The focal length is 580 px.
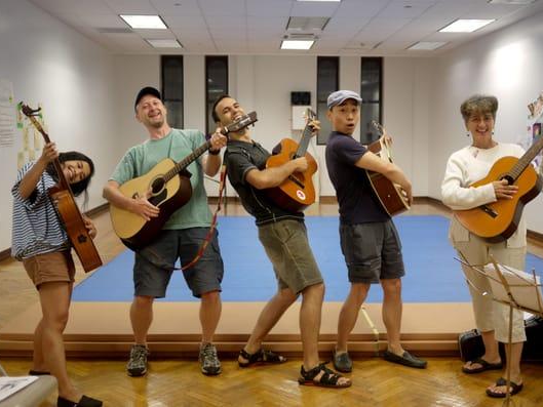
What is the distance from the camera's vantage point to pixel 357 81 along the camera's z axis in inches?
501

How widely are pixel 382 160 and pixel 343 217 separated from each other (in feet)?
1.33

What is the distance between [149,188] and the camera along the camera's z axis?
318 centimetres

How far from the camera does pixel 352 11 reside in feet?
26.2

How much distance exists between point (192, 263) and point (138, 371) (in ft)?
2.27

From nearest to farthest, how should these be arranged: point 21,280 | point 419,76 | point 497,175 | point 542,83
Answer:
point 497,175
point 21,280
point 542,83
point 419,76

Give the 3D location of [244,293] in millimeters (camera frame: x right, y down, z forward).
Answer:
(-236, 801, 5120)

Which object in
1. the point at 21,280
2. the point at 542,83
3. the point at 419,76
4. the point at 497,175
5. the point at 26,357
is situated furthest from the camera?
the point at 419,76

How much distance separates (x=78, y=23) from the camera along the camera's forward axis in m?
8.98

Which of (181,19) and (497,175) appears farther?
(181,19)

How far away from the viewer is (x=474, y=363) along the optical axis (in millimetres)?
3268

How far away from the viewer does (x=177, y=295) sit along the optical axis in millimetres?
5086

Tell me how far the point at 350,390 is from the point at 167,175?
1506 mm

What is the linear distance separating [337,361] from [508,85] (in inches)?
273

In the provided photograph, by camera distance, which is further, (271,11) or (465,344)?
(271,11)

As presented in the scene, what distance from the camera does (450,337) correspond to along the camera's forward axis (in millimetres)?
3510

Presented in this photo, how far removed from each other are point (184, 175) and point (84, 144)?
7596 millimetres

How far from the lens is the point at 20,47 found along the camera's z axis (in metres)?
7.34

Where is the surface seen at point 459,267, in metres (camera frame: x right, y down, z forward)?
(2.00, 0.68, 6.09)

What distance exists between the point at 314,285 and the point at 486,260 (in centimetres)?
94

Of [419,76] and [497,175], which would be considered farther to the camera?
[419,76]

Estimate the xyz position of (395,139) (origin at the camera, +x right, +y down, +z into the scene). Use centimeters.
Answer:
(282, -144, 1302)

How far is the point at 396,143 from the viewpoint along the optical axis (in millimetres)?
12979
